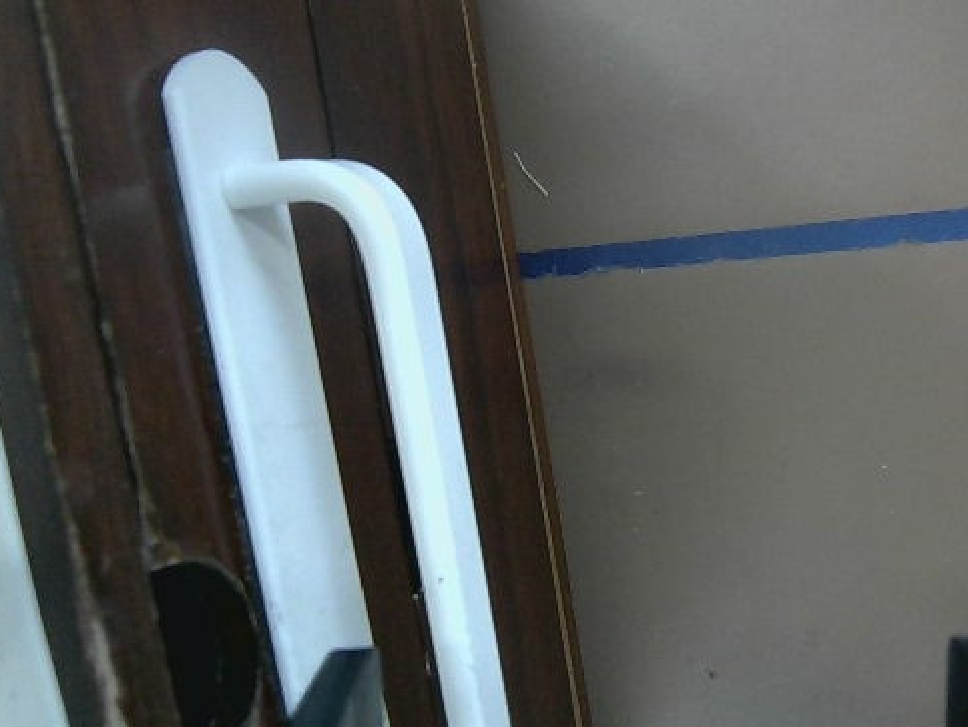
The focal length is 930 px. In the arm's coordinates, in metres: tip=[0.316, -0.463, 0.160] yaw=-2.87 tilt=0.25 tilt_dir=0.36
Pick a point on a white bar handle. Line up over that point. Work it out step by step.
White bar handle: at (233, 179)
Spot straight below the gripper: (744, 439)
Offset right in the image ≈ -0.074 m
Offset up in the image ≈ 0.084 m
Image right, in the arm's axes = (cos(yaw), sin(yaw)) = (cos(-2.87), sin(-2.87)) = (-0.963, -0.268)
Image up, in the arm's axes = (-sin(yaw), cos(yaw)) = (0.268, -0.963)
Move = offset right * image right + offset up * image up = -0.074 * (-0.963, -0.268) + 0.084 * (0.268, -0.963) = (0.094, -0.061) m
Target = tip + move = (0.316, -0.463) + (0.094, -0.061) = (0.410, -0.524) m
Distance to move = sqrt(0.094^2 + (-0.061)^2) = 0.112 m
Already lined up (within 0.02 m)? 0.112 >= 0.02, so no
